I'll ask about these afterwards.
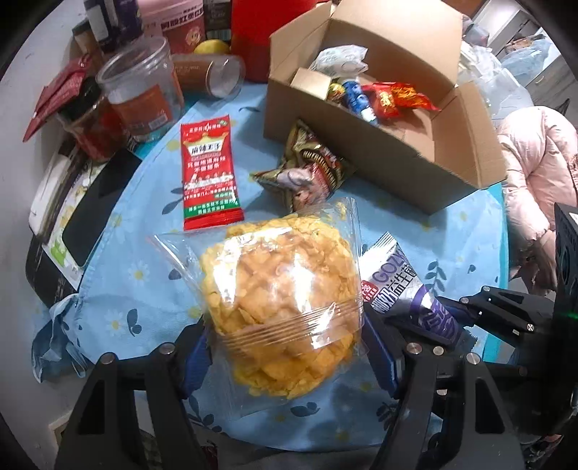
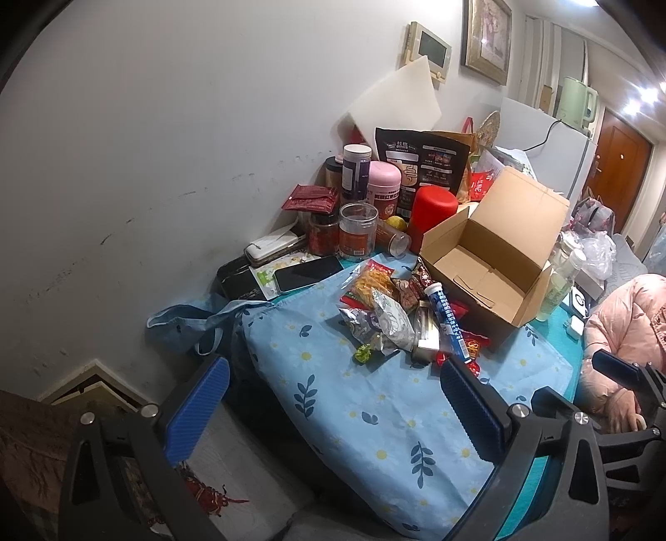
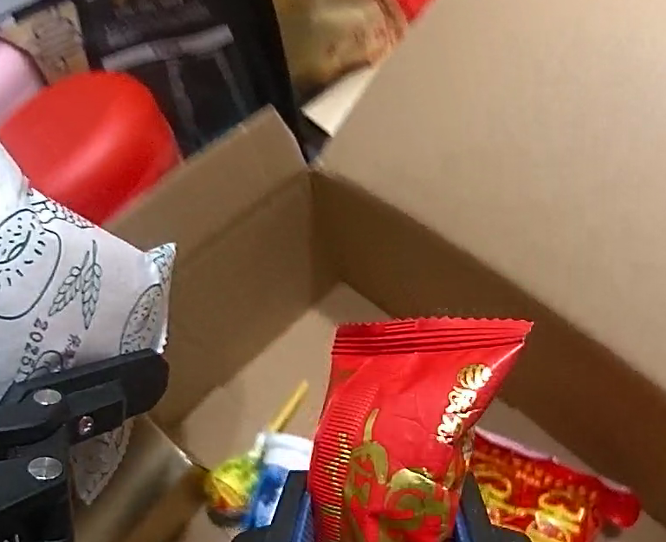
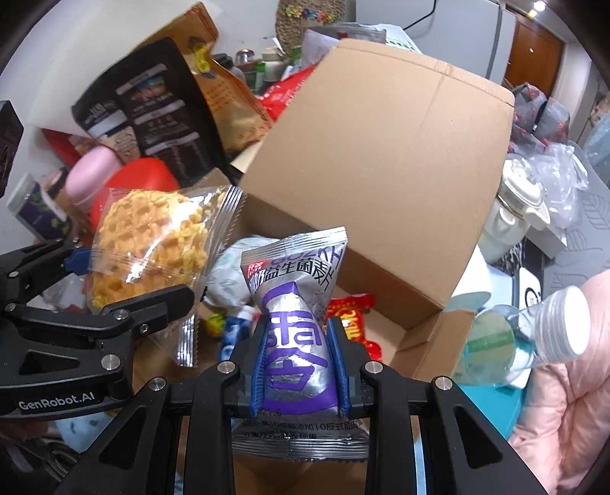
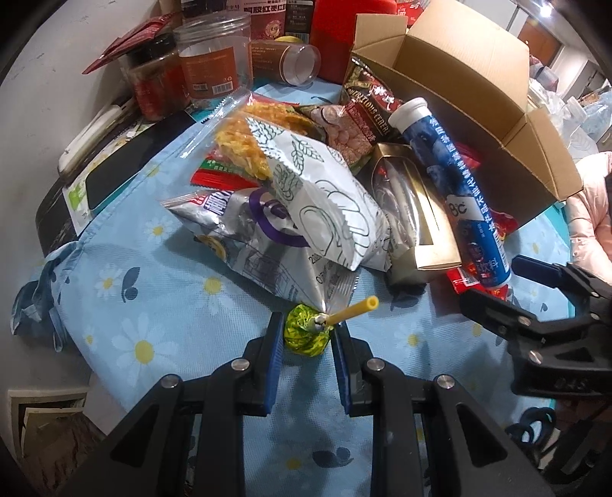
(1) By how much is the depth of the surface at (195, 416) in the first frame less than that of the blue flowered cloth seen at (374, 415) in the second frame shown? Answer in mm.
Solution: 185
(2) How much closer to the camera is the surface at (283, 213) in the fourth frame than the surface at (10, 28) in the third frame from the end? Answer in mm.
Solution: 51
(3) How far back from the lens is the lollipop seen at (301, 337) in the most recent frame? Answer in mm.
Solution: 106
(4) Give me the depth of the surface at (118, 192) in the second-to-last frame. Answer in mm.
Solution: 125
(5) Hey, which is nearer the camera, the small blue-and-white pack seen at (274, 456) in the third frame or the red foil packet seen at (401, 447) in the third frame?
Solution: red foil packet
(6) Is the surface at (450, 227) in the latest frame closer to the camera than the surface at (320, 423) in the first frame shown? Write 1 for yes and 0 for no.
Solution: 1
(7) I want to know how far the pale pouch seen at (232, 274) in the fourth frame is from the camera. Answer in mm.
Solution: 221
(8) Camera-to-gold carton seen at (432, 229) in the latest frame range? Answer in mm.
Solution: 133
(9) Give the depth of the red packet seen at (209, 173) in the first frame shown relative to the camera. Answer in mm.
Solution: 205
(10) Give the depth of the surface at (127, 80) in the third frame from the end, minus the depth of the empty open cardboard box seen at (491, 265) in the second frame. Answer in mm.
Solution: -360
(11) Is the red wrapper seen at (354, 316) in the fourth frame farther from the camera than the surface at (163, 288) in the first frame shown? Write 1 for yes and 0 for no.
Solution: 1
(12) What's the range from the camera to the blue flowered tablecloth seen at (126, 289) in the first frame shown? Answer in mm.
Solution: 171
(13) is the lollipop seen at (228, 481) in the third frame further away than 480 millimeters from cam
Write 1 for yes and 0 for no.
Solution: 0
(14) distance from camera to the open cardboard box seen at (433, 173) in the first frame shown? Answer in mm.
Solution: 172
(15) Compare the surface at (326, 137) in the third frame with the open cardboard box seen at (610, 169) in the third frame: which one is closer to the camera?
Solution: open cardboard box seen at (610, 169) in the third frame
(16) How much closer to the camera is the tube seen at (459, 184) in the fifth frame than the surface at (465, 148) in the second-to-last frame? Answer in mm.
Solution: 30
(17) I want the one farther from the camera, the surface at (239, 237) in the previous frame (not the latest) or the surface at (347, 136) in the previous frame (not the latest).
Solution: surface at (239, 237) in the previous frame (not the latest)
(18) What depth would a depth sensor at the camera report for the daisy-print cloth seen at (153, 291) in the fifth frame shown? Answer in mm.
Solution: 139
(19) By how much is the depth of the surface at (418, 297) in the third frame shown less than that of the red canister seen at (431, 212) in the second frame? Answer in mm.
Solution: 259
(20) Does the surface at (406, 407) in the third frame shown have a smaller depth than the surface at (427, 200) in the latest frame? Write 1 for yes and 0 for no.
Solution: 1
